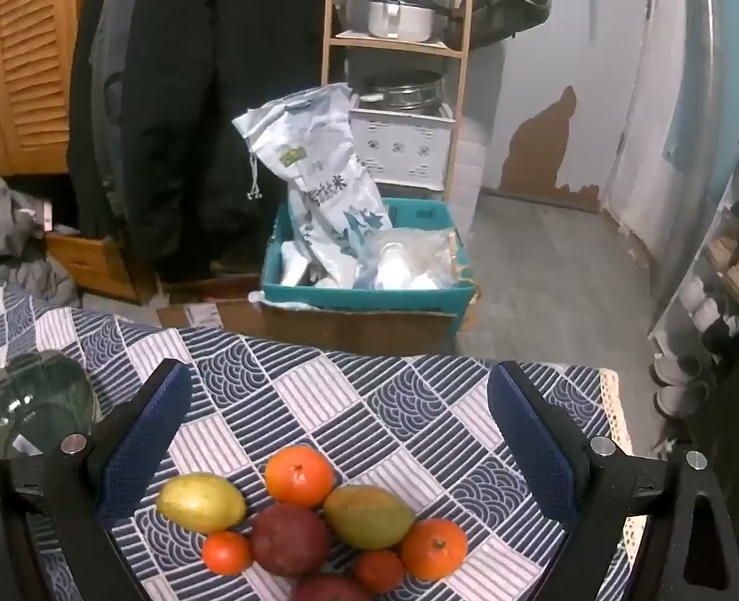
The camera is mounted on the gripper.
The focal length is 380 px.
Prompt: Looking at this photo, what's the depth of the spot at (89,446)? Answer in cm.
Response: approximately 6.5cm

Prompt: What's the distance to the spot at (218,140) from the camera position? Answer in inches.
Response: approximately 24.3in

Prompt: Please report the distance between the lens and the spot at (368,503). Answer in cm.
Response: approximately 30.6cm

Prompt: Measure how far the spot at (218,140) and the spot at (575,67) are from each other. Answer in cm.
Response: approximately 147.7cm

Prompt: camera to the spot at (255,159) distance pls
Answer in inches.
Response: approximately 22.0in

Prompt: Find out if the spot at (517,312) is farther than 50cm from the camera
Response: yes

